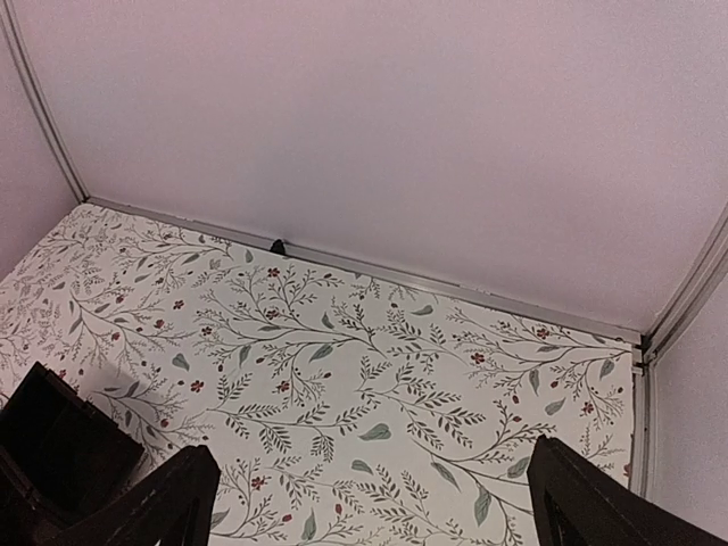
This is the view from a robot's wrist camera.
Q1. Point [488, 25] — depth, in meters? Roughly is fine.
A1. roughly 0.28 m

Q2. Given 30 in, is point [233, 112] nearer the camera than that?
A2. yes

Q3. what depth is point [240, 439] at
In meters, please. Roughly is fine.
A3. roughly 0.37 m

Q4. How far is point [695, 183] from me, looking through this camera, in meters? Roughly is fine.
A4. roughly 0.28 m

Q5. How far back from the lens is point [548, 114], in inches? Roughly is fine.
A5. roughly 12 in

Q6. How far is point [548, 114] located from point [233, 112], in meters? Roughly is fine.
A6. roughly 0.37 m

